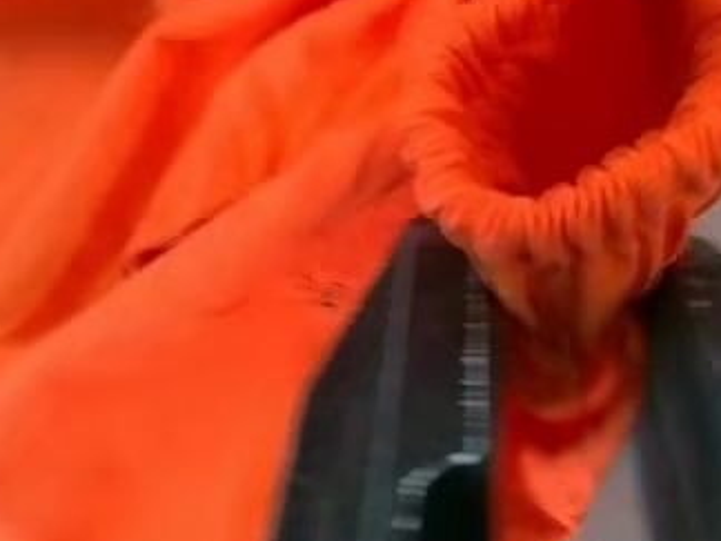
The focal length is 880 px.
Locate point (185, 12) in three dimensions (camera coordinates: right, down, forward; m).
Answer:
(-0.028, -0.042, 0.145)

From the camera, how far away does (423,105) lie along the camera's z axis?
72 mm

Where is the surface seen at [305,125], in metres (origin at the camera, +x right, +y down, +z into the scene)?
(-0.008, -0.021, 0.129)

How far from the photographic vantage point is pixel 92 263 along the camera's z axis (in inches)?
6.57

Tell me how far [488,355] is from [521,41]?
0.028 m

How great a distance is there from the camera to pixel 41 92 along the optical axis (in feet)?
0.611

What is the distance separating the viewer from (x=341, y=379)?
68mm

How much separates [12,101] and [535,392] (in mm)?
146

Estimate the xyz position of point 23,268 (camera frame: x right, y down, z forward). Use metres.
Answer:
(-0.061, -0.001, 0.172)

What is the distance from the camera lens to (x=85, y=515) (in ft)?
0.485

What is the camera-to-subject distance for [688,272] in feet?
0.229

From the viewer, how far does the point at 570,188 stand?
0.067m

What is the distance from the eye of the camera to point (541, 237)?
0.068m

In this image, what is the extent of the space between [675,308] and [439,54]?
0.029m

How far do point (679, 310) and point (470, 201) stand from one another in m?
0.019

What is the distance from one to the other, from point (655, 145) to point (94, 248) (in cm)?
12.1

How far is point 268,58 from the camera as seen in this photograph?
5.18 inches
